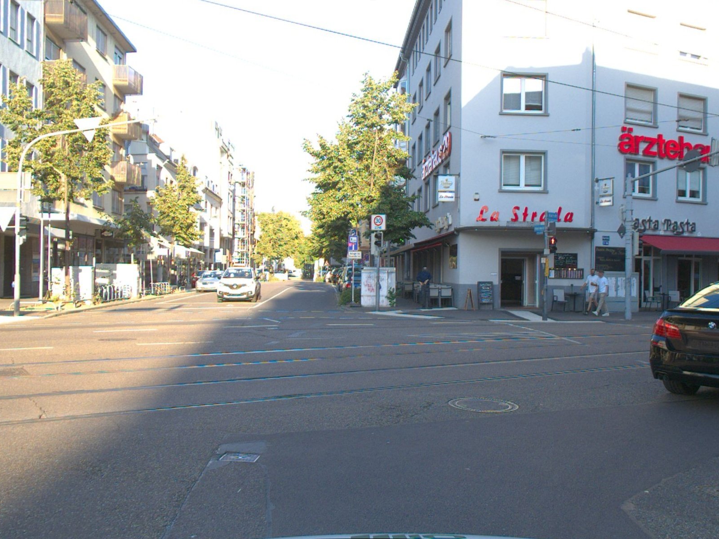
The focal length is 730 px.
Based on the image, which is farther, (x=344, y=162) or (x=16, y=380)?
(x=344, y=162)

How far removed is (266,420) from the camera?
7.14 metres

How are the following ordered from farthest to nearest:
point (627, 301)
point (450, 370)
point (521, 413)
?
point (627, 301), point (450, 370), point (521, 413)

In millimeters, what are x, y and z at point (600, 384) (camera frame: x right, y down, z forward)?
(3255, 1480, 9751)

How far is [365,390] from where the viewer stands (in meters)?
9.06

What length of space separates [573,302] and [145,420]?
25.6m

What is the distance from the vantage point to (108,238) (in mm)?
43622

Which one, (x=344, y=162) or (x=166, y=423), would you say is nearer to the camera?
(x=166, y=423)

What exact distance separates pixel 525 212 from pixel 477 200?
2091 mm

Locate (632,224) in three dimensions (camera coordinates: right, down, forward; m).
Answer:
(11.90, -1.88, 31.49)

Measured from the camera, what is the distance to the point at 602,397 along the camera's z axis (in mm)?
8710

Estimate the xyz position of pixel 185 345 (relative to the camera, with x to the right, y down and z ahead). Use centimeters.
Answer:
(-341, 142, 1431)

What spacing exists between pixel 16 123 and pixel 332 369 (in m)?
22.0

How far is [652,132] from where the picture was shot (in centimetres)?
3201

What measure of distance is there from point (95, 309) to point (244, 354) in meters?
17.0

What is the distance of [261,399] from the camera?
8364mm

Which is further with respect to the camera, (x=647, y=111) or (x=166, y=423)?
(x=647, y=111)

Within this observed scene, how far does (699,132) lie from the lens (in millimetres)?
33608

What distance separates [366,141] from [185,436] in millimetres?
27843

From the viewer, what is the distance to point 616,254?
102 feet

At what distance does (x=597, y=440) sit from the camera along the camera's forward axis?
256 inches

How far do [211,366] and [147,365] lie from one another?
98 centimetres

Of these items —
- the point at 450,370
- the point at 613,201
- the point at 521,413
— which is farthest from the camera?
the point at 613,201
